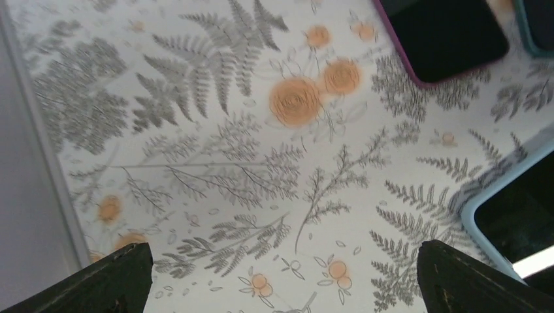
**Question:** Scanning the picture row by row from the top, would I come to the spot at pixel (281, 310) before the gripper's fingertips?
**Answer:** no

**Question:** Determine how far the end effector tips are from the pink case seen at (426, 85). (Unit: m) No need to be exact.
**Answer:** ~0.18 metres

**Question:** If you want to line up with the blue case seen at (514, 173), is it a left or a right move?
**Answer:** right

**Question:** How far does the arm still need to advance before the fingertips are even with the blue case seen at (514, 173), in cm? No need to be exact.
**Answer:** ~9 centimetres

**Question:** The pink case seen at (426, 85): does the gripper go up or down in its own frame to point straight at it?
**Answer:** up

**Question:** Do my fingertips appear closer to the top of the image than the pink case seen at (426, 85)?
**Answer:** no

